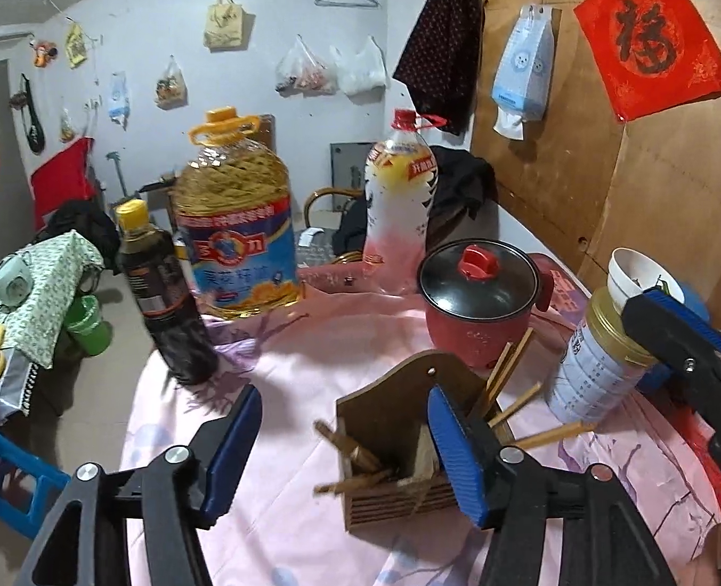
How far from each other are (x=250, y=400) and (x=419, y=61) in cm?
121.8

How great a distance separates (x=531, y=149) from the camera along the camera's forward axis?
786 millimetres

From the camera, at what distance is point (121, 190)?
6.567ft

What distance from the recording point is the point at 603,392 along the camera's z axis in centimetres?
32.1

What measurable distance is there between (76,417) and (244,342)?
1.367 m

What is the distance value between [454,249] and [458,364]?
0.871 ft

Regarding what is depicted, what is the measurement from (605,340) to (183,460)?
0.409m

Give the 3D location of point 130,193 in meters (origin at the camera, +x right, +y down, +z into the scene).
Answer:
(-1.799, -0.811, 2.044)

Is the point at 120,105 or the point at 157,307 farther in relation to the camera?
the point at 120,105

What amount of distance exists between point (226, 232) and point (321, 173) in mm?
2187

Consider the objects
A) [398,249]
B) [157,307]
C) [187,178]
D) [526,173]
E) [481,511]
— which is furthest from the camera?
[526,173]

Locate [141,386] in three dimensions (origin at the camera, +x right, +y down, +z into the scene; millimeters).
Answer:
(-337, 142, 409)

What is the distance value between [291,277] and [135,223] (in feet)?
0.809

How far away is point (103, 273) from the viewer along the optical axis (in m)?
1.907

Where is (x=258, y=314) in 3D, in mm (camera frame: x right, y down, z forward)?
(-153, 31, 476)

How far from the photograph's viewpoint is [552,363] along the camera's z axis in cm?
46.0

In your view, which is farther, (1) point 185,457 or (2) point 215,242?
(2) point 215,242

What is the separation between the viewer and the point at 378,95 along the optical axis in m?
2.075

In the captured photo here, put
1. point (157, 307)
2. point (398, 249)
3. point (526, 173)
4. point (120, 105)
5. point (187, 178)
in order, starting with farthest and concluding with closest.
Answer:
point (120, 105)
point (526, 173)
point (398, 249)
point (187, 178)
point (157, 307)

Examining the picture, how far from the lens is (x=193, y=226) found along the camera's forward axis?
1.249ft

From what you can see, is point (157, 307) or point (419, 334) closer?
point (157, 307)

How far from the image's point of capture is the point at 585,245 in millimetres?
650

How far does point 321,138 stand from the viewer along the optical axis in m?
2.227
